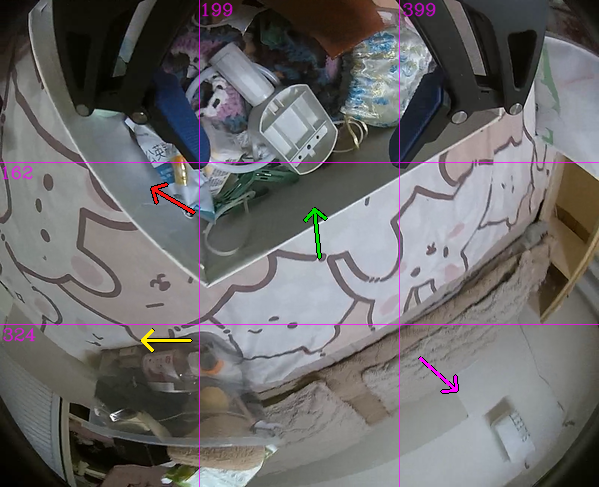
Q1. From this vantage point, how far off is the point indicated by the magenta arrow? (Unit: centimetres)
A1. 62.9cm.

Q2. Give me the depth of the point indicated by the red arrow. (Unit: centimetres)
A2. 13.6cm.

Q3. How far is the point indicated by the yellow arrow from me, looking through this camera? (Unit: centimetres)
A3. 31.7cm.

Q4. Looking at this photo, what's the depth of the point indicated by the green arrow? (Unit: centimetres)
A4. 15.4cm.

